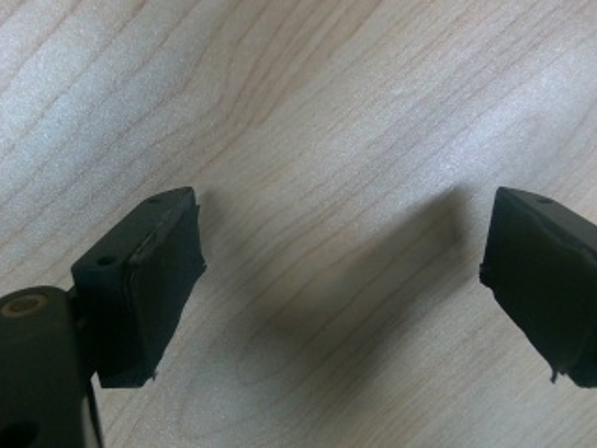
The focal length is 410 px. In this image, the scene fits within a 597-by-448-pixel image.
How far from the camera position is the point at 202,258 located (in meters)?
0.11

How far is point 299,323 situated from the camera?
112mm

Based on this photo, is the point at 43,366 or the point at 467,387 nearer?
the point at 43,366

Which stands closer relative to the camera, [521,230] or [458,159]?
[521,230]

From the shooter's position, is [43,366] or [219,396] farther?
[219,396]

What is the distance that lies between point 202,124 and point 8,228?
0.185 feet

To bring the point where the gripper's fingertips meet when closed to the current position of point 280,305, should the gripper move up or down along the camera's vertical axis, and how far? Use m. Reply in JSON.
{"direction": "down", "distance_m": 0.020}

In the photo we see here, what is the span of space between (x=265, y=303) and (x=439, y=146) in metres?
0.06

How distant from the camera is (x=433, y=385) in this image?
11.6cm

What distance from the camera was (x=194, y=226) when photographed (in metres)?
0.10

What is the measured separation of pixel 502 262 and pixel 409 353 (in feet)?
0.13

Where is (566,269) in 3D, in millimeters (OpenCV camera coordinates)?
(49, 8, 71)

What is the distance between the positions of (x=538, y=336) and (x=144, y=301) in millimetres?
76

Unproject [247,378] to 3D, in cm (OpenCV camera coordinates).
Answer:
(-1.4, 4.3, 11.4)

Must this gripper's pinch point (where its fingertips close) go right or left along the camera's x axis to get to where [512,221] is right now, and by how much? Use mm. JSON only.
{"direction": "right", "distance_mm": 32}

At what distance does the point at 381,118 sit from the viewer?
105mm

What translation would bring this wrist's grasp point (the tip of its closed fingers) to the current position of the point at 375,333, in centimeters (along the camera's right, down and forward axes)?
(0.7, 2.9, 0.2)

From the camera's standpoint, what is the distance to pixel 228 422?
11.6 cm

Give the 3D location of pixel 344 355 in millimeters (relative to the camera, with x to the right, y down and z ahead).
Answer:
(13, 37, 114)

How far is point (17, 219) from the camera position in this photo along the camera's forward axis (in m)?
0.10

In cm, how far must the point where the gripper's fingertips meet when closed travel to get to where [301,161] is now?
2.4

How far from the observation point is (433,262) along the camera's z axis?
0.11 m

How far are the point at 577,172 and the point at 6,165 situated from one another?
15.0cm

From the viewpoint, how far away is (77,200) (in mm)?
105

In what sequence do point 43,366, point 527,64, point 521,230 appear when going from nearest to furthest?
point 43,366, point 521,230, point 527,64

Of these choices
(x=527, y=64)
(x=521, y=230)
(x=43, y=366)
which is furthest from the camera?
(x=527, y=64)

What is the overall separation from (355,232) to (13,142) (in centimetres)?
8.9
